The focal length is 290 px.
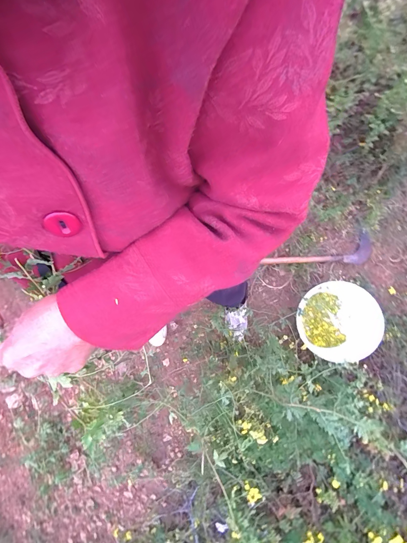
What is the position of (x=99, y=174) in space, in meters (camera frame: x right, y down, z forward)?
(-0.063, -0.059, 0.173)

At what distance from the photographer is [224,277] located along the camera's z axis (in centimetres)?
26.1

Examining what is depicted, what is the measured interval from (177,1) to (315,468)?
112.1 centimetres

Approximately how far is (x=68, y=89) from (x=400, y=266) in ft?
4.968

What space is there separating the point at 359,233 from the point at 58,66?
133.6 cm

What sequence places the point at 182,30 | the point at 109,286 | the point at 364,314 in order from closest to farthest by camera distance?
the point at 182,30 < the point at 109,286 < the point at 364,314

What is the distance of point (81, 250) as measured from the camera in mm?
233

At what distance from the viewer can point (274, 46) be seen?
0.154 meters

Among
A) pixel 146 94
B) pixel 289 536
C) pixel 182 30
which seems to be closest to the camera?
pixel 182 30

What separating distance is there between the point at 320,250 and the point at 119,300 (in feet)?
3.822

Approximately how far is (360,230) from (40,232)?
1319mm

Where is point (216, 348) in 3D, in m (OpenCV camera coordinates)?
(0.055, 0.331, 1.235)

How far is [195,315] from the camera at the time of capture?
4.221ft

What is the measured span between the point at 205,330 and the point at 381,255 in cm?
85.7

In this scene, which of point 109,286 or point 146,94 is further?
point 109,286

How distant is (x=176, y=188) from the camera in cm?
25.0

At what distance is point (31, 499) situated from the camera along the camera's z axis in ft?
4.427

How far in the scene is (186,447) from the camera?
4.147 feet

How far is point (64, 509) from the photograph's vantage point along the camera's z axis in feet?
4.347

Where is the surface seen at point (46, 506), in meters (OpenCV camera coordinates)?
(-0.728, 1.085, 1.327)

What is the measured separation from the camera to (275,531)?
2.765 ft

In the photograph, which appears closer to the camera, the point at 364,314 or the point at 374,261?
the point at 364,314

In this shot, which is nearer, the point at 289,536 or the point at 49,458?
the point at 289,536
